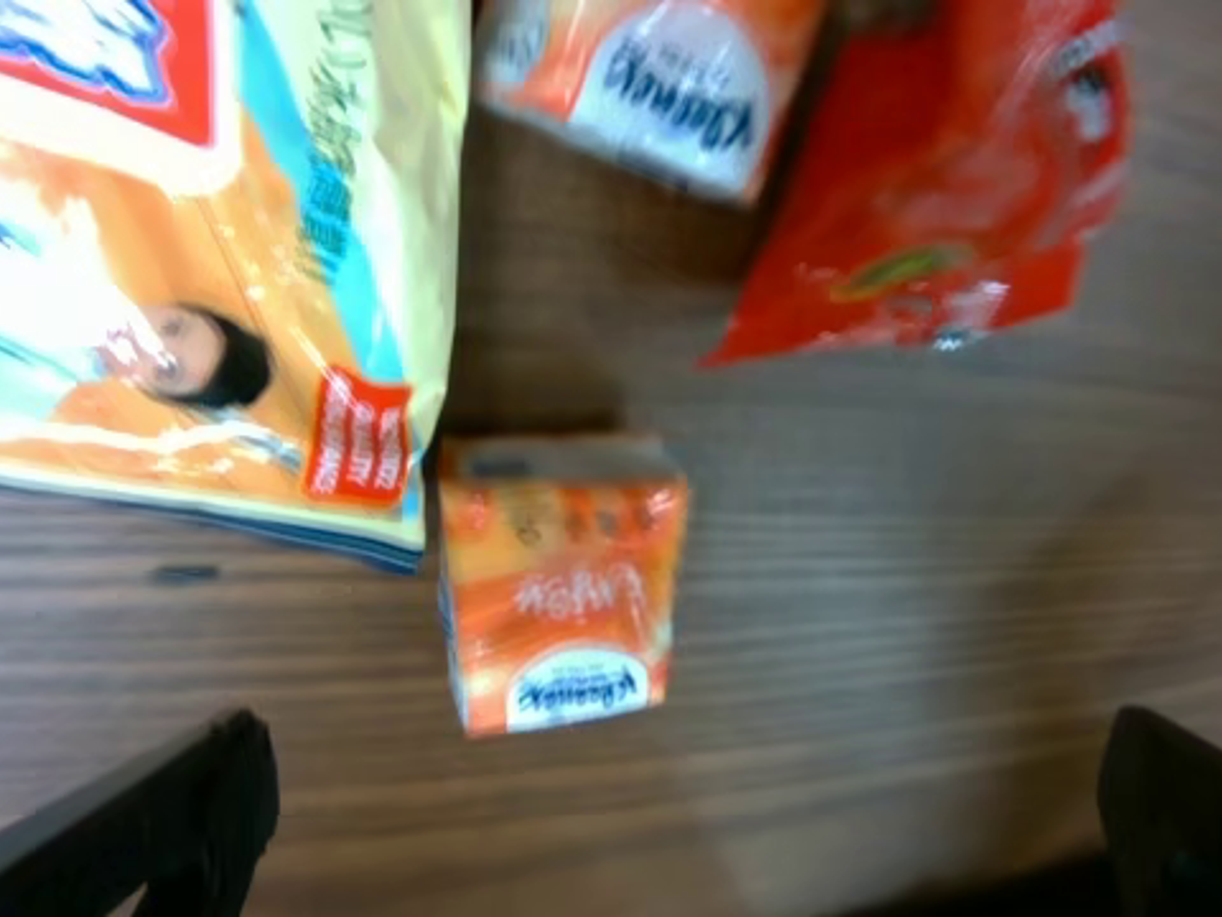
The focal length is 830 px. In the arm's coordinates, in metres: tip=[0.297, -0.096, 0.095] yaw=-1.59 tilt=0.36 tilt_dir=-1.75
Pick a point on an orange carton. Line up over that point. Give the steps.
Orange carton: at (566, 508)
Spot straight below the gripper: (511, 380)
Offset right in the picture ≈ 0.004 m
Offset up in the picture ≈ -0.018 m
Picture right, in the arm's axes = (cos(yaw), sin(yaw)) = (cos(-1.59), sin(-1.59)) = (-0.019, -1.000)
Picture up, in the arm's axes = (-sin(yaw), cos(yaw)) = (1.000, -0.019)
Move = offset right × picture right + offset up × picture up = 0.004 × (-0.019, -1.000) + (-0.018) × (1.000, -0.019) = (-0.018, -0.004) m
Goal = tip + move = (0.297, -0.096) + (-0.018, -0.004) = (0.279, -0.100) m
Length of the move = √((-0.018)² + (-0.004)²) = 0.018 m
Already lined up (within 0.02 m)? 0.018 < 0.02, so yes
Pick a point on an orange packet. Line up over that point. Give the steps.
Orange packet: at (655, 80)
Spot straight below the gripper: (511, 380)
Offset right in the picture ≈ 0.024 m
Offset up in the picture ≈ 0.064 m
Picture right, in the arm's axes = (cos(yaw), sin(yaw)) = (cos(-1.59), sin(-1.59)) = (-0.019, -1.000)
Picture up, in the arm's axes = (-sin(yaw), cos(yaw)) = (1.000, -0.019)
Move = offset right × picture right + offset up × picture up = 0.024 × (-0.019, -1.000) + 0.064 × (1.000, -0.019) = (0.064, -0.025) m
Goal = tip + move = (0.297, -0.096) + (0.064, -0.025) = (0.361, -0.121) m
Length of the move = √(0.064² + (-0.025)²) = 0.069 m
Already lined up (within 0.02 m)? 0.069 ≥ 0.02, so no
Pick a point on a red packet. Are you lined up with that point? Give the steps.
Red packet: at (955, 182)
Spot straight below the gripper: (511, 380)
Offset right in the picture ≈ 0.077 m
Offset up in the picture ≈ 0.047 m
Picture right, in the arm's axes = (cos(yaw), sin(yaw)) = (cos(-1.59), sin(-1.59)) = (-0.019, -1.000)
Picture up, in the arm's axes = (-sin(yaw), cos(yaw)) = (1.000, -0.019)
Move = offset right × picture right + offset up × picture up = 0.077 × (-0.019, -1.000) + 0.047 × (1.000, -0.019) = (0.046, -0.078) m
Goal = tip + move = (0.297, -0.096) + (0.046, -0.078) = (0.343, -0.174) m
Length of the move = √(0.046² + (-0.078)²) = 0.091 m
Lined up (within 0.02 m)? 0.091 ≥ 0.02, so no
